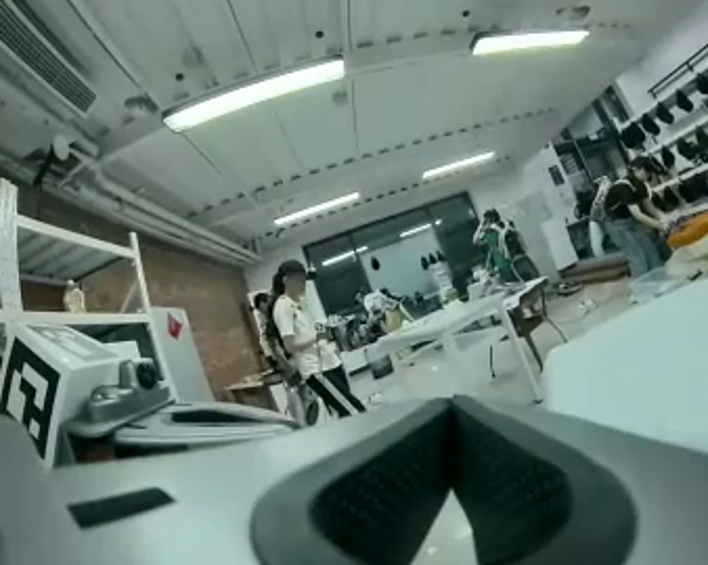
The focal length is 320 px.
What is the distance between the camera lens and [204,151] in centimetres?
291.8

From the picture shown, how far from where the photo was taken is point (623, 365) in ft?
1.508

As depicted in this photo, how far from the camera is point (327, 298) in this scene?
487.9 cm

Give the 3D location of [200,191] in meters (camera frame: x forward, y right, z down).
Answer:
(3.628, -1.834, -1.003)

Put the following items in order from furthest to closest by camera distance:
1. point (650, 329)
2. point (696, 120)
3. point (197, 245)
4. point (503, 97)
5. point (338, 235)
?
1. point (338, 235)
2. point (197, 245)
3. point (503, 97)
4. point (696, 120)
5. point (650, 329)

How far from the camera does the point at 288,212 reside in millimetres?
4406

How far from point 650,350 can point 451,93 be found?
341.8 cm

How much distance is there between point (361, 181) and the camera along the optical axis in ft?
14.401

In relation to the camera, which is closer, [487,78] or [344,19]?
[344,19]

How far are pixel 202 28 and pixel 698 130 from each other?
4.087m

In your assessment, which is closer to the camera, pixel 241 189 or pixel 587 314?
pixel 587 314

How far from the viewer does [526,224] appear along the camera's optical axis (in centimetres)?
468.9

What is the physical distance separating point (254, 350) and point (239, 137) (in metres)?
3.145

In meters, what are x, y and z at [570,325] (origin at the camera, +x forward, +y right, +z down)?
(2.806, 2.238, 0.523)

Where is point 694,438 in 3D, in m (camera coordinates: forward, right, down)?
(0.216, 0.374, 0.207)

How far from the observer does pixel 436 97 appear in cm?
301.9

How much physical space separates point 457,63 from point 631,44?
2.480m

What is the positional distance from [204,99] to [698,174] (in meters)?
4.215

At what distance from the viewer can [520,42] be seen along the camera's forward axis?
1.792 m

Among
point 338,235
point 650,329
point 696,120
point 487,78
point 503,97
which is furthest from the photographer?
point 338,235

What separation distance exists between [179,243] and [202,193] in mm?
637

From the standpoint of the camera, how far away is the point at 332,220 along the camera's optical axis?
490.3cm

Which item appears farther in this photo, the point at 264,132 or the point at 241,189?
the point at 241,189
